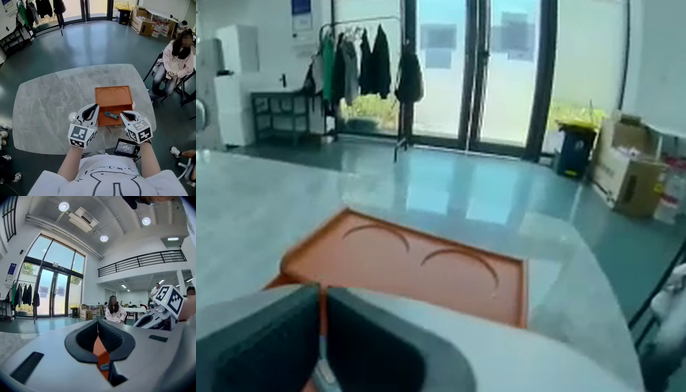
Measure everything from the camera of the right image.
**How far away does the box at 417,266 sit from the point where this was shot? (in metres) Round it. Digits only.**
0.29

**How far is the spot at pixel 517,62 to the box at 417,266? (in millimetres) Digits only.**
3049

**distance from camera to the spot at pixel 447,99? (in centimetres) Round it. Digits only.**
303

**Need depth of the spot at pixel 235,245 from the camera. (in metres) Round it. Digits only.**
0.32

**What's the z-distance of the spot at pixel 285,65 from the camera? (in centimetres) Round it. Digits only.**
257

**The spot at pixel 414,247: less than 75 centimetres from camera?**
Yes.

